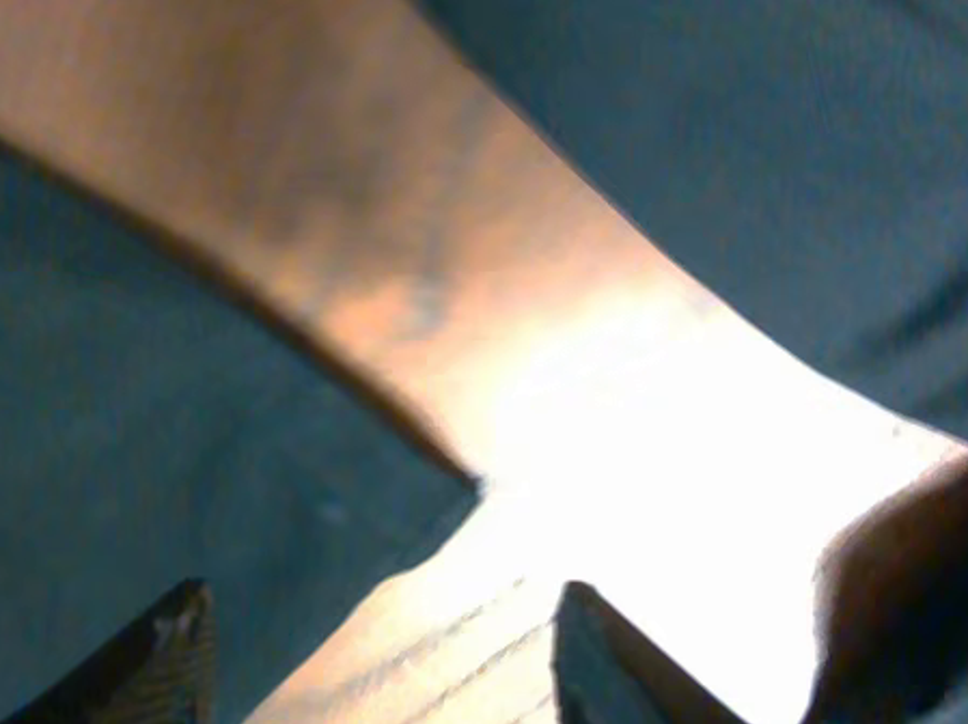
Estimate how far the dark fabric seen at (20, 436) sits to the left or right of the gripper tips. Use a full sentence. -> The sideways correction needed to align the end effector with the dark fabric seen at (20, 436) is 9.5 centimeters to the left.
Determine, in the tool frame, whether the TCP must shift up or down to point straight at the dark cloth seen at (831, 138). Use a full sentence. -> In the tool frame, the vertical direction toward the dark cloth seen at (831, 138) is up.
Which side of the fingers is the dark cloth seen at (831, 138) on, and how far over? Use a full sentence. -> In the left-right direction, the dark cloth seen at (831, 138) is displaced from the claw by 8.6 centimeters to the right.
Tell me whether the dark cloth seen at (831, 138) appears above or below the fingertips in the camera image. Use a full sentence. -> In the camera image, the dark cloth seen at (831, 138) is above the fingertips.
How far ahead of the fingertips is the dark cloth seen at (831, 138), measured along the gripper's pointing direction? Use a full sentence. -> In the pointing direction, the distance still to close between the jaws and the dark cloth seen at (831, 138) is 7.1 centimeters.
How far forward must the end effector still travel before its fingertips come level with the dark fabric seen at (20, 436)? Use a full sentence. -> The gripper's remaining advance to be level with the dark fabric seen at (20, 436) is 8.5 centimeters.
